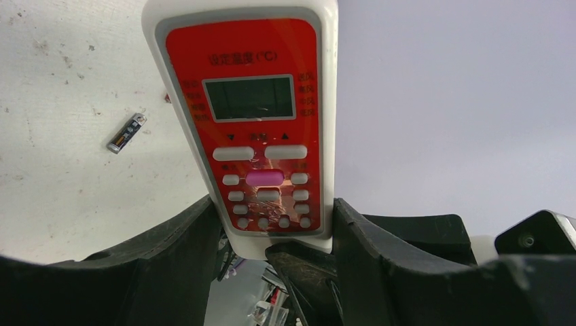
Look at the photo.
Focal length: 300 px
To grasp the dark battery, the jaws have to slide left.
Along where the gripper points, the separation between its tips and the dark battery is 112 mm.
